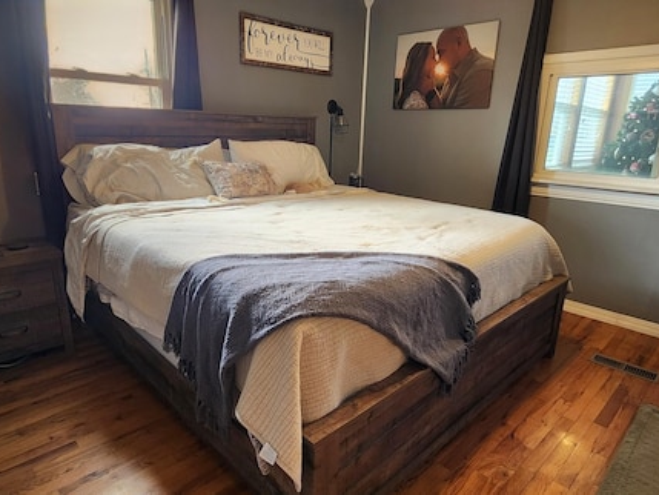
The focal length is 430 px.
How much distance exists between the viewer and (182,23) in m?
2.77

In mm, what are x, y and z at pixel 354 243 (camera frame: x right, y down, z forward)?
(90, -16, 1747)

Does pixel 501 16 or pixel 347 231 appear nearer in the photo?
pixel 347 231

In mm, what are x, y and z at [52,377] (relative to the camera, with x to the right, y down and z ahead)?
(-1377, 645, 1983)

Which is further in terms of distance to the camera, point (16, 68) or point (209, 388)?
point (16, 68)

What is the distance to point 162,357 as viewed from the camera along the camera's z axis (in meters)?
1.71

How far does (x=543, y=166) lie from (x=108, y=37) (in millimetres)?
3133

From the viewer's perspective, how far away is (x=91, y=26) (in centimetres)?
252

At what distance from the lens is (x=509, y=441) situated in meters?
1.84

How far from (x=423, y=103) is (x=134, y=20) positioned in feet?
7.71

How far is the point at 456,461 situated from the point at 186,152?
2.22 m

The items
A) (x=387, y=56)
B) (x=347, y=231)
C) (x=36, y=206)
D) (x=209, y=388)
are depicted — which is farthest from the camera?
(x=387, y=56)

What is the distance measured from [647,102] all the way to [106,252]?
10.9ft

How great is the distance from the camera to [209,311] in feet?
4.15

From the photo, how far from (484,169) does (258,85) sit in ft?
6.29

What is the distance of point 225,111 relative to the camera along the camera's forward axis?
3226 millimetres

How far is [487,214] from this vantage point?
7.95 ft

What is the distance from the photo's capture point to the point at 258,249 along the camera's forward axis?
1.58 meters

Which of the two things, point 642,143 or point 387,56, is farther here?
point 387,56

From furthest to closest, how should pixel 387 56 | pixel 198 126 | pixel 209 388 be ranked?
pixel 387 56, pixel 198 126, pixel 209 388

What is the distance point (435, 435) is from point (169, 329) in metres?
1.08

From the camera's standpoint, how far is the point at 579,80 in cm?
310

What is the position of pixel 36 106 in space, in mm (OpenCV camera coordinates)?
(-1542, -738, 2085)
